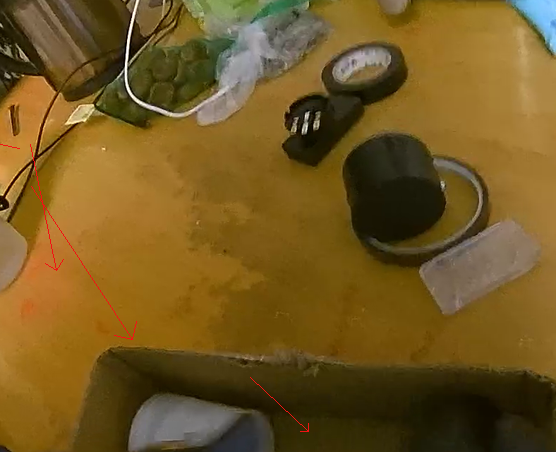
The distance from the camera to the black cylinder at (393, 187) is 0.294 m.
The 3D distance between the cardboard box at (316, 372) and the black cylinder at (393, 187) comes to 0.122 m.
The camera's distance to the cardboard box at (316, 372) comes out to 0.220 m.
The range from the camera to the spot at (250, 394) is 0.269 m.
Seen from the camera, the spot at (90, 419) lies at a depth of 0.258 m.
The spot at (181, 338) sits 0.360 m from the camera.
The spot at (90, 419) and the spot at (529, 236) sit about 0.269 m from each other.
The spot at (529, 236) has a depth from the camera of 0.285 m.
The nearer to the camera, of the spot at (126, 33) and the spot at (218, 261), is the spot at (218, 261).
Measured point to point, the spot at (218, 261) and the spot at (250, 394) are 0.138 m apart.
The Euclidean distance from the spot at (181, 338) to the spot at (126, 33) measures 0.526 m.
